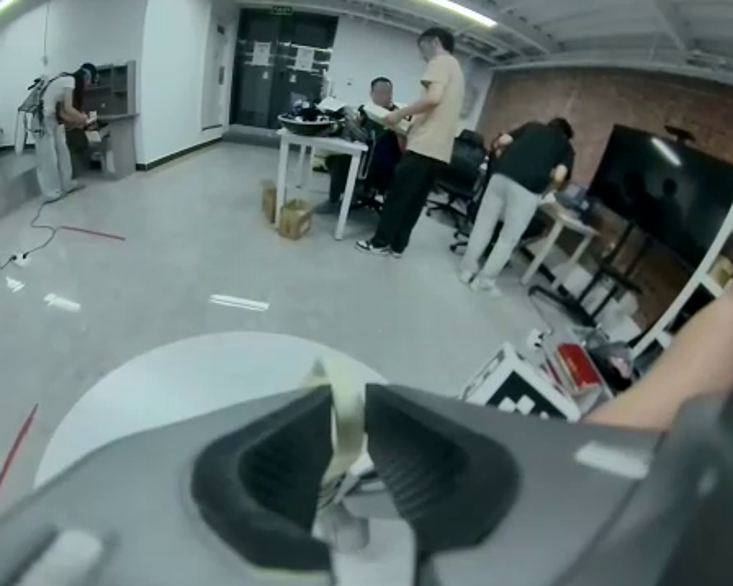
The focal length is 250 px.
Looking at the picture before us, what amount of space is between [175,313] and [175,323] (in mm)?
66

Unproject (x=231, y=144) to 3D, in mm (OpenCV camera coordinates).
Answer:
(-2405, -2639, 3560)

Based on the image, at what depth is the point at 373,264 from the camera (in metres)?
1.825

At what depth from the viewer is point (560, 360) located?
4.657ft

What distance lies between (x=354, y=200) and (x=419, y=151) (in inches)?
46.43

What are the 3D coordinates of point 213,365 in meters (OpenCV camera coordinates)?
(-0.205, 0.104, 0.297)

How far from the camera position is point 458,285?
191.9cm

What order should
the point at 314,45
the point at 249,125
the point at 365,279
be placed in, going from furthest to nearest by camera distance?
the point at 249,125, the point at 314,45, the point at 365,279

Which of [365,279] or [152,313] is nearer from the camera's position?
[152,313]

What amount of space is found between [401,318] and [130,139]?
11.298 ft

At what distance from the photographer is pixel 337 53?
3250 millimetres

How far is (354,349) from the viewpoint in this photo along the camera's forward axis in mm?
1225

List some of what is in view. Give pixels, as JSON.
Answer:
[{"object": "drink container", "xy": [341, 414]}]

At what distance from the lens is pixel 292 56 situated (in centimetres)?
322.6

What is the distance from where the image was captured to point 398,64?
3.450m

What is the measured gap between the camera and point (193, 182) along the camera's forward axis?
2.126 m

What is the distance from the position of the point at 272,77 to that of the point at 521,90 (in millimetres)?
4512

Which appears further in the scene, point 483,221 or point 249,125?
point 249,125
